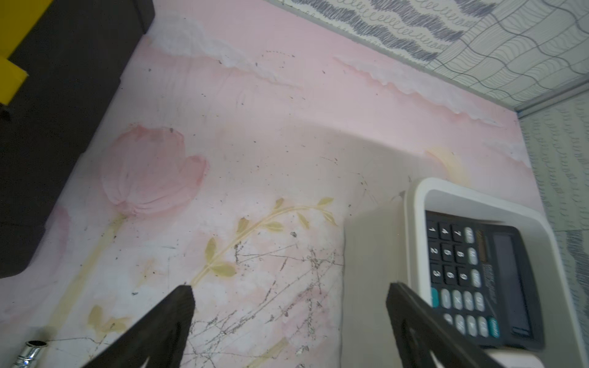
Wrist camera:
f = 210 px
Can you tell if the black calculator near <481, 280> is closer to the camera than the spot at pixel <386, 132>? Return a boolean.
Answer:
True
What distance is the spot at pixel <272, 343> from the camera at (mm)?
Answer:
244
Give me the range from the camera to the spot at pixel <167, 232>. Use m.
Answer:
0.237
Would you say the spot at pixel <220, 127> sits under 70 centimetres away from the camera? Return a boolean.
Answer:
True
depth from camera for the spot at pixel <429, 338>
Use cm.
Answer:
7.1
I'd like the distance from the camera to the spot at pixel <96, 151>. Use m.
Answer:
0.234
